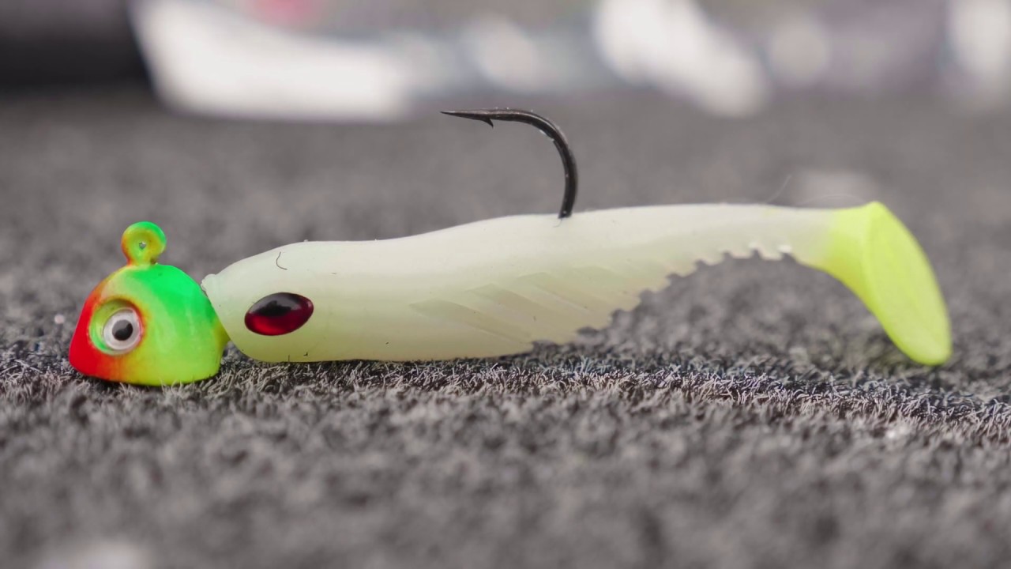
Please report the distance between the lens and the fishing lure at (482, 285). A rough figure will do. ~13 centimetres.
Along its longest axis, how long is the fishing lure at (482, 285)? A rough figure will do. ~9 centimetres.
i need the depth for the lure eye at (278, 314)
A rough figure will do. ~12 centimetres.
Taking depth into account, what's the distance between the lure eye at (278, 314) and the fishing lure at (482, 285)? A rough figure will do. ~2 centimetres.
